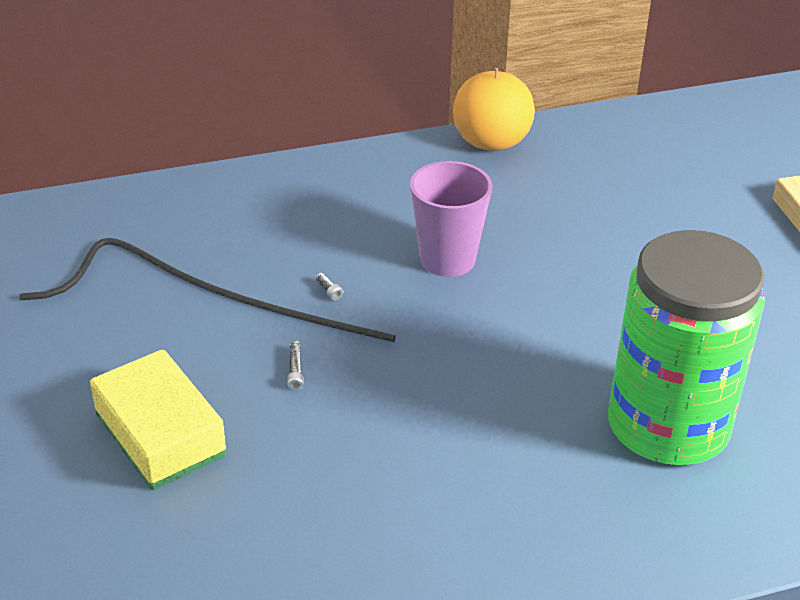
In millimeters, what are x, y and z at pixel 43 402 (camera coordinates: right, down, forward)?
(-265, 76, 963)

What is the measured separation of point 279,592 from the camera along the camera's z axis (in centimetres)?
83.3

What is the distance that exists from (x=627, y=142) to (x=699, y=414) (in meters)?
0.43

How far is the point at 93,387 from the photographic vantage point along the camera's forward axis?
0.93 metres

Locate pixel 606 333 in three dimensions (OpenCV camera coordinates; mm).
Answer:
(164, 27, 1030)

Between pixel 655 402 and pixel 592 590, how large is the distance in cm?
13.6

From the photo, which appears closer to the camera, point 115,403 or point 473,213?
point 115,403

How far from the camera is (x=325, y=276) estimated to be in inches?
42.02

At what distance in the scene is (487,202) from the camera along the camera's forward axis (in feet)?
3.43

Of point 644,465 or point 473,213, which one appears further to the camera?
point 473,213

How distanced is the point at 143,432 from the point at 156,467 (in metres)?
0.03

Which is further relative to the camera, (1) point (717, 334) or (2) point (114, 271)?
(2) point (114, 271)

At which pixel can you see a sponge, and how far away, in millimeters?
[158,419], 900 millimeters

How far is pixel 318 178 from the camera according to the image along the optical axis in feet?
3.90

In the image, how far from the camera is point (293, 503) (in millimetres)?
891

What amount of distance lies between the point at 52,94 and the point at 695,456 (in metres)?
2.48

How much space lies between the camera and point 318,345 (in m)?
1.01

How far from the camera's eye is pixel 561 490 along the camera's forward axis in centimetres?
90.3
